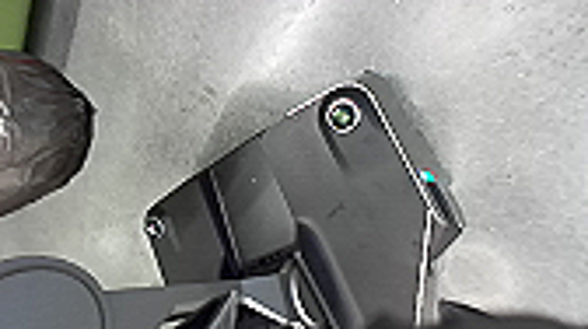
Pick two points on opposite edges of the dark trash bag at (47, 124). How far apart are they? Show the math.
Physical span: about 20.9 cm
Edges: (47, 64), (47, 190)
Span in pixels = 190 - 64 = 126 px
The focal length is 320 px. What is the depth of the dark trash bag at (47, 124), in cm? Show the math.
Distance from the camera = focal length * physical span / span in pixels = 320 * 20.9 / 126 = 53.1 cm
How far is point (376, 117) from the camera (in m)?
0.510
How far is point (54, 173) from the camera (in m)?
0.505
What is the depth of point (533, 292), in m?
0.688
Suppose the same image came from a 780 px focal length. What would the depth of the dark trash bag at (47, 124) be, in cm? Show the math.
Distance from the camera = focal length * physical span / span in pixels = 780 * 20.9 / 126 = 129.4 cm
